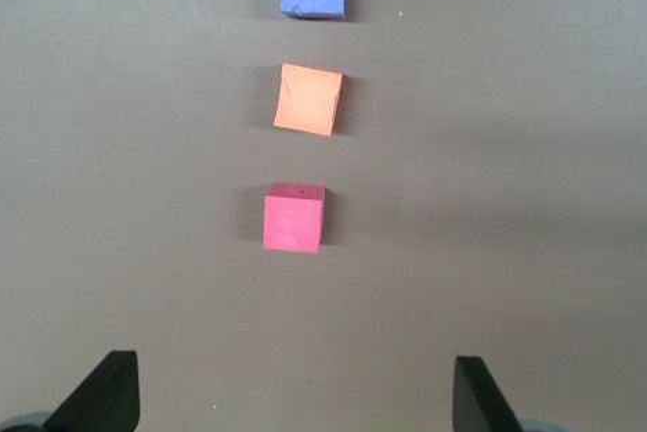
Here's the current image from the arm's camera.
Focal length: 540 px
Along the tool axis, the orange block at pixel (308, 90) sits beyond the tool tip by 15.2 in.
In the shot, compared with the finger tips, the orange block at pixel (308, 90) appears higher.
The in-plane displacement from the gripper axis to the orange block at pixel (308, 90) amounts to 0.5 in to the left and 4.8 in up.
